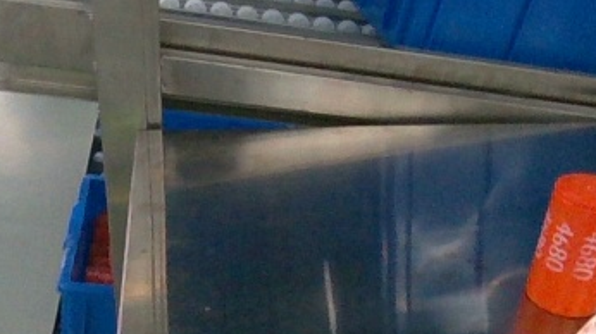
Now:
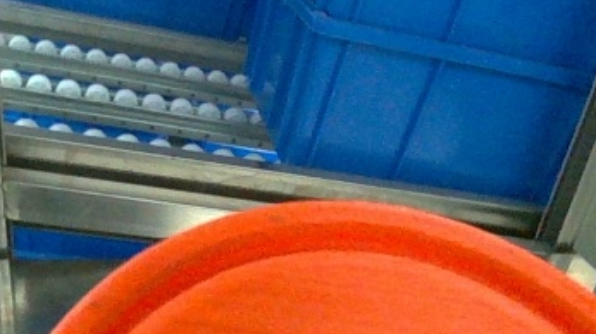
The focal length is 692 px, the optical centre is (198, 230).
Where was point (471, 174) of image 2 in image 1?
[583, 57]
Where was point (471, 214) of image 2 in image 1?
[586, 91]
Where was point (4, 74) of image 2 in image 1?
out of view
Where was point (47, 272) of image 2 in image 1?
[197, 139]
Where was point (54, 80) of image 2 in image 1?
out of view
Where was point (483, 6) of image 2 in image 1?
out of view
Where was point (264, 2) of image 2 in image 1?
out of view
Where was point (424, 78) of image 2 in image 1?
out of view
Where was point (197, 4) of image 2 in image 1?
out of view
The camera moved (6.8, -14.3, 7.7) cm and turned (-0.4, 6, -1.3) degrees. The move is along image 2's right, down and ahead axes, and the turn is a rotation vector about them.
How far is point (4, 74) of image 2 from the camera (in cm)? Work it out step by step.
In image 1: out of view, so can't triangulate
Depth by eye ≈ 85.9 cm
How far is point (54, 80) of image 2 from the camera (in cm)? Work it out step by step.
In image 1: out of view, so can't triangulate
Depth by eye ≈ 91.0 cm
